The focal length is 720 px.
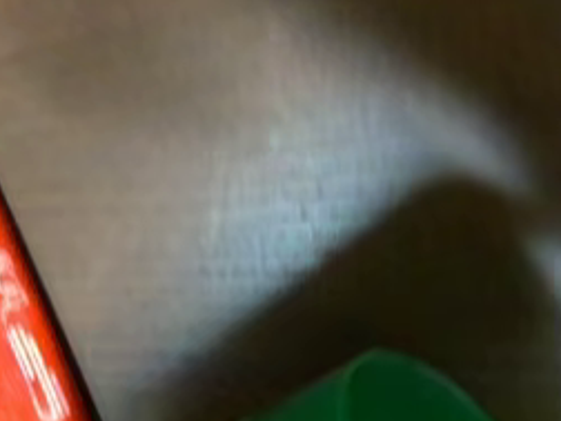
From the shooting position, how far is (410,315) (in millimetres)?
140

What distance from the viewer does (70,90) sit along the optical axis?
142 mm

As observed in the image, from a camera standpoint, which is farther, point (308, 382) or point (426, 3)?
point (308, 382)

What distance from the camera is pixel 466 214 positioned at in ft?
0.44

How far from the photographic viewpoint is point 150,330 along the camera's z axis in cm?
15.4

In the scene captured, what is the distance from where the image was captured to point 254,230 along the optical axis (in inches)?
5.60

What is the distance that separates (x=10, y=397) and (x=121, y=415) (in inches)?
1.04

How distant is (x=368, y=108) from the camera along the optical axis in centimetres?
13.1

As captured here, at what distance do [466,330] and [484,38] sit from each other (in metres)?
0.05

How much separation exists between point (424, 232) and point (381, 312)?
1.7 cm

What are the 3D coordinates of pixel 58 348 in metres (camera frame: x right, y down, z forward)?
(-0.051, 0.032, 0.159)

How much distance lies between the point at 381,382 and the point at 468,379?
0.03 meters

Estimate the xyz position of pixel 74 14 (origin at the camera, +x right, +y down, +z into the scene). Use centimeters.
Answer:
(-4.0, -3.8, 13.8)

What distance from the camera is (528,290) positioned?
0.441 feet

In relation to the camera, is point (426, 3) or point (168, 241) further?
point (168, 241)

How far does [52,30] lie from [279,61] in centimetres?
4.6

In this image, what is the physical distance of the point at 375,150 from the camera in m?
0.13

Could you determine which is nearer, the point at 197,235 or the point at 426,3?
the point at 426,3

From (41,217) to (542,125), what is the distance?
0.10 metres

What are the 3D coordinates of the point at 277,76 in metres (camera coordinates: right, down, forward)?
(-0.001, -0.024, 0.133)

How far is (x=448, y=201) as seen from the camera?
5.23 inches
